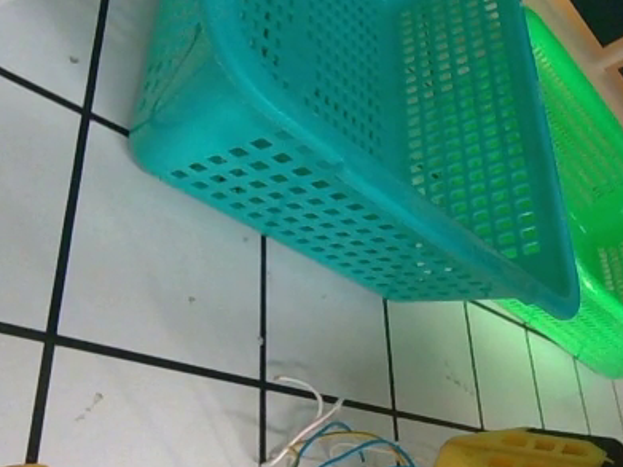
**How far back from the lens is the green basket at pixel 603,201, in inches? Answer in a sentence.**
The green basket at pixel 603,201 appears at a camera distance of 28 in.

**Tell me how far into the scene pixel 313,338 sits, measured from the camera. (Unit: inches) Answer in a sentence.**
Pixel 313,338 sits 13 in from the camera.

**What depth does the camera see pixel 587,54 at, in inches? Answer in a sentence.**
The depth of pixel 587,54 is 26 in.

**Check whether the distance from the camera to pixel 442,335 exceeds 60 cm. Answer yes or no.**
no

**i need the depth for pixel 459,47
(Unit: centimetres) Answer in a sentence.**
Measured from the camera, pixel 459,47 is 47 cm away.

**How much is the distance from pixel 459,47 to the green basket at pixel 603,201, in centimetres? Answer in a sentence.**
Going straight from pixel 459,47 to the green basket at pixel 603,201 covers 34 cm.

